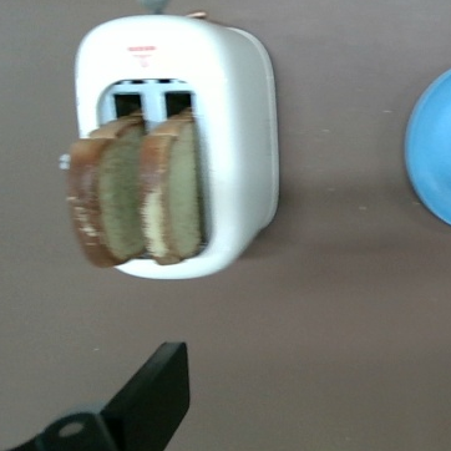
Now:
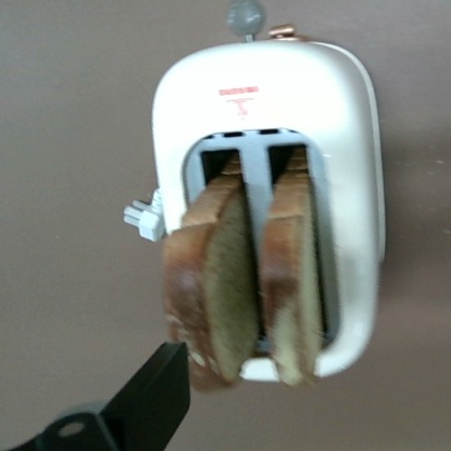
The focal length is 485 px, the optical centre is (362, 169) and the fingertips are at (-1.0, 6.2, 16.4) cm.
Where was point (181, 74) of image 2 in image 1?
[99, 34]
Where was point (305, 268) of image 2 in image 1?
[176, 174]
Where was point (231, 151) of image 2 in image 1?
[136, 96]
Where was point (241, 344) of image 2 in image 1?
[131, 237]
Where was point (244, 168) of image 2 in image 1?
[145, 109]
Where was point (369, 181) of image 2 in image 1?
[244, 126]
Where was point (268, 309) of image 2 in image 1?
[141, 194]
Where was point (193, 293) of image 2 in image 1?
[88, 181]
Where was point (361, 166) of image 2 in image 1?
[236, 112]
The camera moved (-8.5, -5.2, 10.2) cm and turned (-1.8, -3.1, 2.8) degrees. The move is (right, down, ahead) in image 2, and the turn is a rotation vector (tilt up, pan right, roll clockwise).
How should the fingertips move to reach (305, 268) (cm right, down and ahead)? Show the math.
Match in image 1: (176, 174)
Lens distortion: small
Without the rotation = (176, 174) rotated by (1.8, 3.1, -2.8) degrees = (206, 167)
Disparity in y = 167 - 268 = -101 px
Pixels from centre = 167 - 169 = -2 px
Depth = (focal length · move down - pixels from centre · move ahead) / disparity = (485 · (-5.2) - (-2) · 10.2) / (-101) = (-2522 - (-20.4)) / (-101) = -2501.6 / (-101) = 24.8 cm
Right of the camera = (x - centre x) · depth / focal length = (305 - 362) · 24.8 / 485 = -2.9 cm
Down from the camera = (y - centre y) · depth / focal length = (268 - 169) · 24.8 / 485 = 5.1 cm
From the fingertips = (right, down, depth) - fingertips = (-2.9, 5.1, 24.8) - (-1.0, 6.2, 16.4) = (-1.9, -1.1, 8.4) cm
Between the fingers? no
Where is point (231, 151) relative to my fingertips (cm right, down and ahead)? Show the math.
Match in image 1: (136, 96)
Lens distortion: small
Without the rotation = (136, 96) rotated by (1.8, 3.1, -2.8) degrees = (163, 93)
Disparity in x = 163 - 231 = -68 px
Pixels from centre = 163 - 362 = -199 px
Depth = (focal length · move right - pixels from centre · move ahead) / disparity = (485 · (-8.5) - (-199) · 10.2) / (-68) = (-4122.5 - (-2029.8)) / (-68) = -2092.7 / (-68) = 30.8 cm
Right of the camera = (x - centre x) · depth / focal length = (231 - 362) · 30.8 / 485 = -8.3 cm
Down from the camera = (y - centre y) · depth / focal length = (151 - 169) · 30.8 / 485 = -1.1 cm
From the fingertips = (right, down, depth) - fingertips = (-8.3, -1.1, 30.8) - (-1.0, 6.2, 16.4) = (-7.3, -7.3, 14.4) cm
Between the fingers? no
